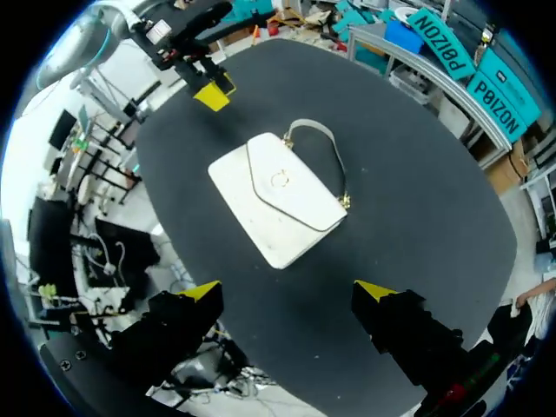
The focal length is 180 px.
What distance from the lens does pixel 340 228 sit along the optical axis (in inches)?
11.49

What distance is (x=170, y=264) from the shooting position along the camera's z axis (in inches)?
42.90

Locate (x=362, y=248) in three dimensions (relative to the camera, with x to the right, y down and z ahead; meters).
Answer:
(0.122, 0.052, 0.279)

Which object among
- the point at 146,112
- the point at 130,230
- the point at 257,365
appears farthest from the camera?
the point at 146,112

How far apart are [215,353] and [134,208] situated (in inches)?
57.43

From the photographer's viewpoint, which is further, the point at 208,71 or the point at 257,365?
the point at 257,365

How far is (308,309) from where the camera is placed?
0.27 m

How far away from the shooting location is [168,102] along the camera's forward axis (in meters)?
0.46

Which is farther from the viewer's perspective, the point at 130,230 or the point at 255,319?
the point at 130,230

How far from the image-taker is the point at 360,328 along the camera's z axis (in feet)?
0.81

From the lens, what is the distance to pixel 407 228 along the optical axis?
0.28m

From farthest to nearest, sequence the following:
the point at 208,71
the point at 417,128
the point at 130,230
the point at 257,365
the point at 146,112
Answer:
the point at 146,112
the point at 130,230
the point at 417,128
the point at 257,365
the point at 208,71

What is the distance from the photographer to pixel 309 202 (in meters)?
0.25

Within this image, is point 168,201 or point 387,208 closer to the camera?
point 387,208

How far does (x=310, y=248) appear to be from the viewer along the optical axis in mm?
289

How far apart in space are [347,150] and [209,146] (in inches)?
11.57

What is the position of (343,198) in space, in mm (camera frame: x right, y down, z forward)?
(91, -29, 289)

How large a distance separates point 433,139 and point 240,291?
533 mm

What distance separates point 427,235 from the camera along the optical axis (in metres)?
0.27

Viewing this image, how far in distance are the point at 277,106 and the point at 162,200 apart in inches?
13.49

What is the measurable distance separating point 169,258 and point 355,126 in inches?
53.16

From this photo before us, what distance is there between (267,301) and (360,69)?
0.65 meters

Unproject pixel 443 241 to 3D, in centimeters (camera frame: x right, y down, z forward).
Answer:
(29.9, 4.9, 25.8)
